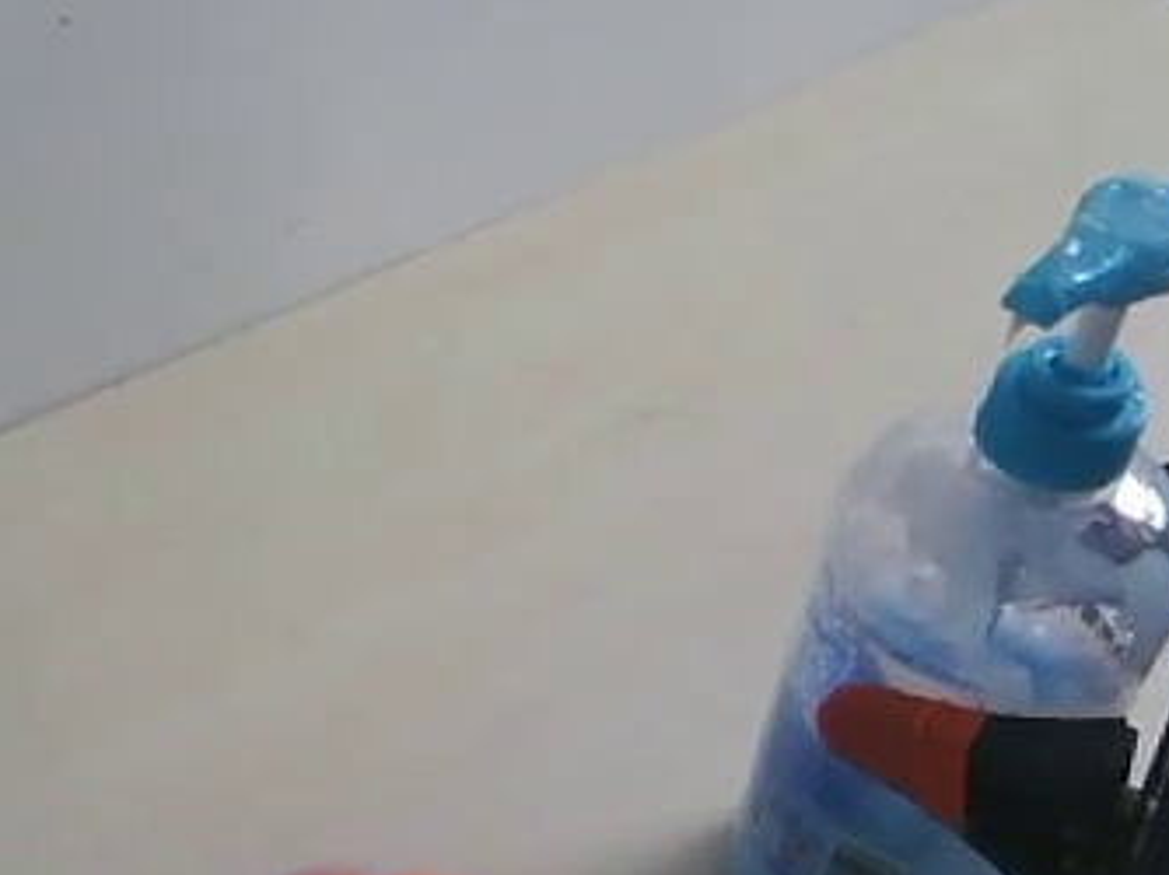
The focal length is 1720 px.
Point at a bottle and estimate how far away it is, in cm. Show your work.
Pixel: (1006, 558)
Edges: (840, 499), (1146, 670)
Apparent size = √((1146 - 840)² + (670 - 499)²) = 351 px
Real size ≈ 8.2 cm
Depth = focal length · real size / apparent size = 1720 · 8.2 / 351 = 40.2 cm
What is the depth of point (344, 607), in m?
0.63
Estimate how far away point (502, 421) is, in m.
0.70
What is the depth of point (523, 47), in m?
0.72
